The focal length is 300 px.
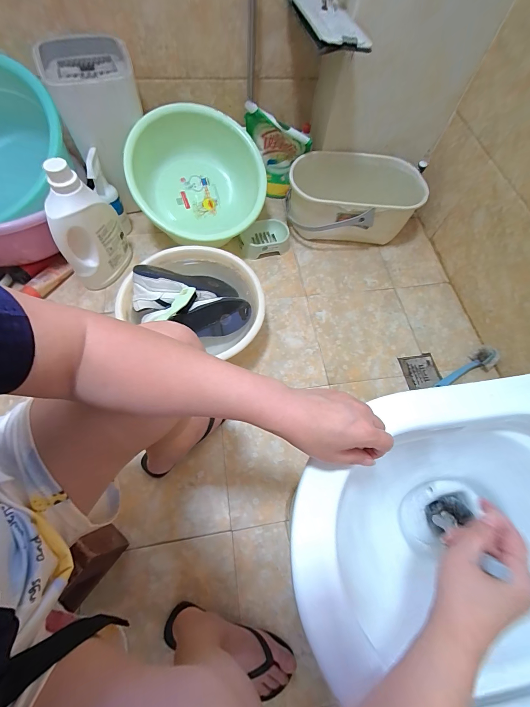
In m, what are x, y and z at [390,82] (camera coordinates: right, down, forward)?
(0.324, -0.701, 0.780)

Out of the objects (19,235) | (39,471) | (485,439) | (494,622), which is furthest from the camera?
(19,235)

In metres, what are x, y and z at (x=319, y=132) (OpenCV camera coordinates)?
(0.169, -0.689, 0.941)

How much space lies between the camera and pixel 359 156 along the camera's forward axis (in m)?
0.896

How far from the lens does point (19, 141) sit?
0.819 metres

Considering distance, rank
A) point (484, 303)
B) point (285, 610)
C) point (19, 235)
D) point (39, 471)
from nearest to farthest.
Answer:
point (39, 471) → point (285, 610) → point (19, 235) → point (484, 303)

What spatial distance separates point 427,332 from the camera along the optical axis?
0.864 m

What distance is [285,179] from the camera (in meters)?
1.028

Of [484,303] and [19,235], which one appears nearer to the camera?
[19,235]

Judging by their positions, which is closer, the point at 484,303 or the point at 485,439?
the point at 485,439

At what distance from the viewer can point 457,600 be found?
0.824 ft

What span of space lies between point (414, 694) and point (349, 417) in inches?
7.82

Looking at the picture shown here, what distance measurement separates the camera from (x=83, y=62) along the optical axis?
0.731 meters

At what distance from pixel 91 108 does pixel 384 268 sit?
0.893 metres

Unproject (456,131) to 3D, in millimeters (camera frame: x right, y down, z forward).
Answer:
(530, -616, 836)

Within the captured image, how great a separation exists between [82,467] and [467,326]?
0.970 m

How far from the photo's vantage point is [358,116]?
86.5cm

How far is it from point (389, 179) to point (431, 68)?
9.90 inches

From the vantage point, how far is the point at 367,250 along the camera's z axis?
38.79 inches

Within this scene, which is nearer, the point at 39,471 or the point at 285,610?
the point at 39,471

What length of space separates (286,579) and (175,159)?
1.122 meters

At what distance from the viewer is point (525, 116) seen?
2.199 feet

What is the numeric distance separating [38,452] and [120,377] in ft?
0.580
